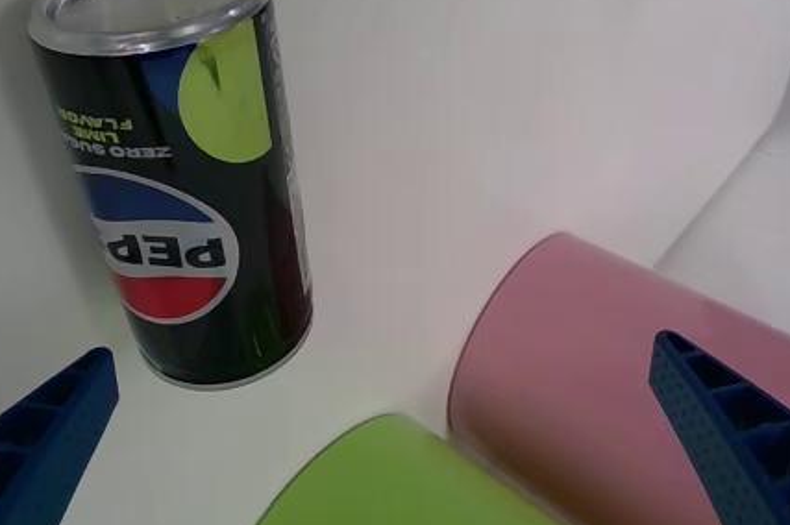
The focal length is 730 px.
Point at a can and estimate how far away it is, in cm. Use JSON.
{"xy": [172, 106], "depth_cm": 14.6}
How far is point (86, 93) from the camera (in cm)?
14.4
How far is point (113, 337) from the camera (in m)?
0.22
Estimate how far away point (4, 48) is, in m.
0.17
